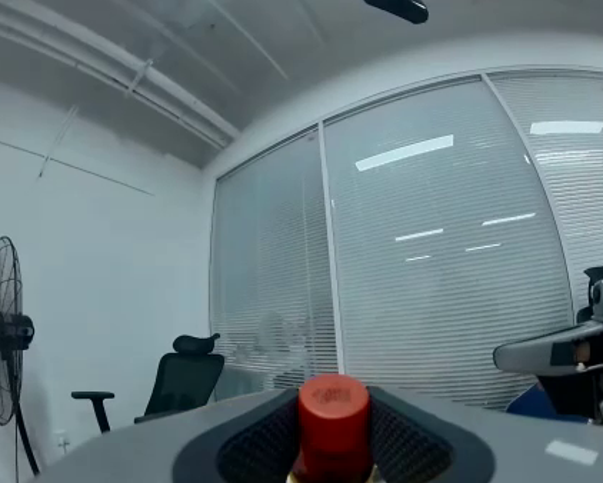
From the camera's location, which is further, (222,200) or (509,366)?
(222,200)

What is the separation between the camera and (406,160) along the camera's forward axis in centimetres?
109.3

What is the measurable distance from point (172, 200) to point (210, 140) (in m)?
0.692

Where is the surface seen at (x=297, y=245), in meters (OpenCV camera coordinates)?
(-0.023, 0.020, 1.318)

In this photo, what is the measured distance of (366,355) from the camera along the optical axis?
0.901 metres

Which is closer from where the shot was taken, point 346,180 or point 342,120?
point 346,180

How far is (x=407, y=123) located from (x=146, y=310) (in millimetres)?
2110

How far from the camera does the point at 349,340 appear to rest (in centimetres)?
97.0

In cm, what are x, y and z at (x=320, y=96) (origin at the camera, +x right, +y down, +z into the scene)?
(12.0, -117.0, 163.7)

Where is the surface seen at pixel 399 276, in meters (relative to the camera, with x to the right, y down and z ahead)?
(0.458, 0.155, 0.936)

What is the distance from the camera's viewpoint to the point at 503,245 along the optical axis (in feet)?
2.337

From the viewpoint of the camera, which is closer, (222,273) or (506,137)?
(506,137)

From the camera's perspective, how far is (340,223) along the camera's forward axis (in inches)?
47.05

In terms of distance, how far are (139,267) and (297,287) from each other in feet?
3.968

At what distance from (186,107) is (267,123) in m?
0.719

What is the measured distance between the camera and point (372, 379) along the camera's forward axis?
2.779ft

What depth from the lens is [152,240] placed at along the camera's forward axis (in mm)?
1595

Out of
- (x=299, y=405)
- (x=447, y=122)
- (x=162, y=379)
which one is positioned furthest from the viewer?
(x=162, y=379)

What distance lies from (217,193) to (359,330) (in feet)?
5.609

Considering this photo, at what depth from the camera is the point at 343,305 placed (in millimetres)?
1044

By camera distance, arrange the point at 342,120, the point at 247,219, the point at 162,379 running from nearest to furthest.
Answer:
the point at 162,379 → the point at 342,120 → the point at 247,219

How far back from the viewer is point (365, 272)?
40.81 inches

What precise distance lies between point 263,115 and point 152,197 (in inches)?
47.61
